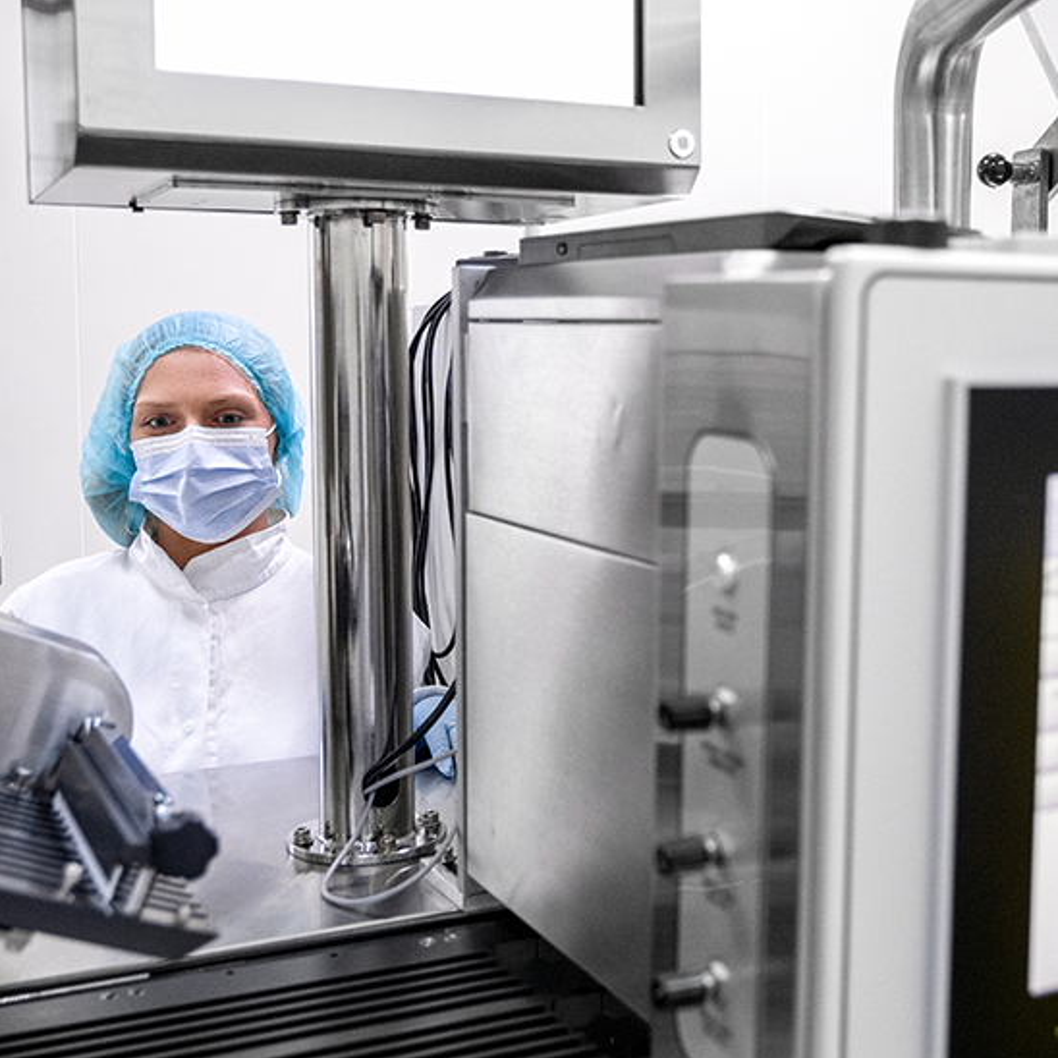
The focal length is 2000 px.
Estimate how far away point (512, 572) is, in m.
1.28
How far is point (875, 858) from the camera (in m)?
0.99
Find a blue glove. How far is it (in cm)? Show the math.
Location: (439, 728)
Endpoints: (427, 686), (450, 779)
Apparent span = sqrt((450 - 427)^2 + (779 - 686)^2) = 96 px
Actual span ≈ 8.0 cm
Distance from the camera = focal length * actual span / apparent span = 2000 * 8.0 / 96 = 166.7 cm
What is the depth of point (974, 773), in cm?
99.8
